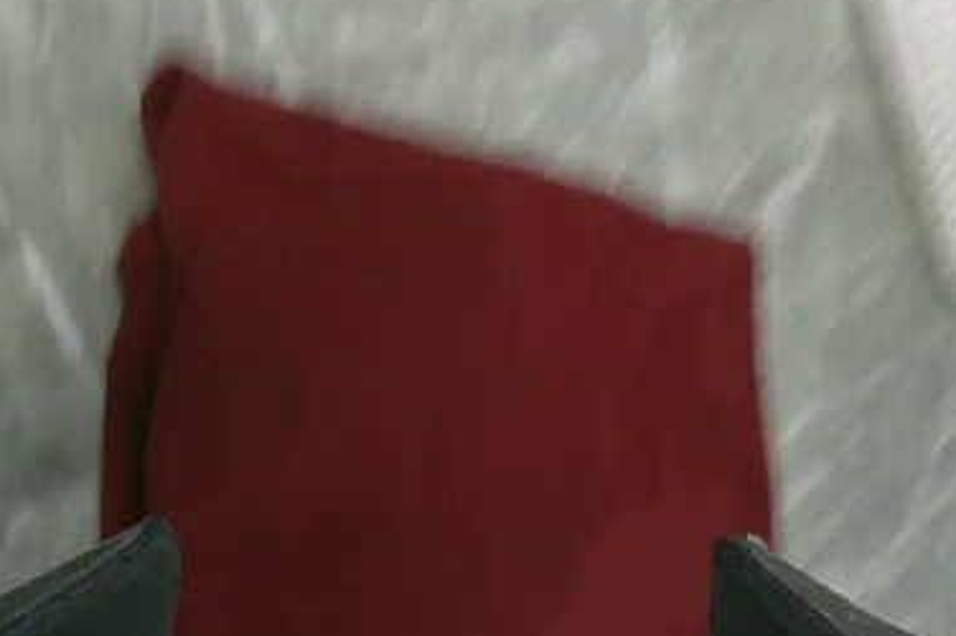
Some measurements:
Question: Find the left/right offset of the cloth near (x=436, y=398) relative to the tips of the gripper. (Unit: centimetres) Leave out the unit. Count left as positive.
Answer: 1

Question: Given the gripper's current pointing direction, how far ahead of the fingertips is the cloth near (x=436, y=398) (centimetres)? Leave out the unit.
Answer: 13

